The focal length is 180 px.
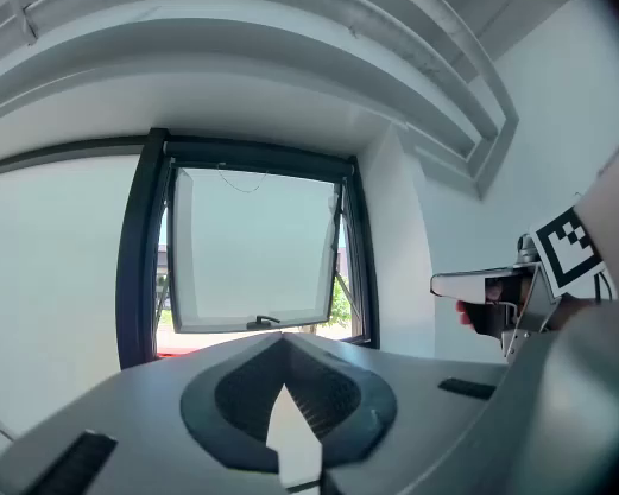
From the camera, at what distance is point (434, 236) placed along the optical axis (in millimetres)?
568

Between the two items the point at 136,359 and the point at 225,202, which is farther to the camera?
the point at 225,202

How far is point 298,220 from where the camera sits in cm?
88.5

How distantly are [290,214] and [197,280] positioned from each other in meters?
0.547

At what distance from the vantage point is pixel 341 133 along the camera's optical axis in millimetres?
703

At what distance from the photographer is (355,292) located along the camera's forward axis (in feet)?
2.688

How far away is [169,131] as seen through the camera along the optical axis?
20.46 inches

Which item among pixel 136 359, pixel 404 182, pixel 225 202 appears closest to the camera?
pixel 136 359

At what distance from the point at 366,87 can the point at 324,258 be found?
32.12 inches

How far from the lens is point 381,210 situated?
0.735 meters

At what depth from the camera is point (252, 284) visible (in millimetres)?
836

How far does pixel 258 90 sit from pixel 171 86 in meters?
0.292

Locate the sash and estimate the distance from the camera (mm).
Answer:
[250, 251], 809 mm

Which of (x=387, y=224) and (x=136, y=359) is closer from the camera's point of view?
(x=136, y=359)

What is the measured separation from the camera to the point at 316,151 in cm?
81.3

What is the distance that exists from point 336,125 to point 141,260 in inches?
34.90

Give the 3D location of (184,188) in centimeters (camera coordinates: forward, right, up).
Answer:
(64.7, -54.2, 26.0)

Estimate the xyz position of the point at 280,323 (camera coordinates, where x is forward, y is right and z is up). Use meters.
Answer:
(0.899, -0.143, -0.402)
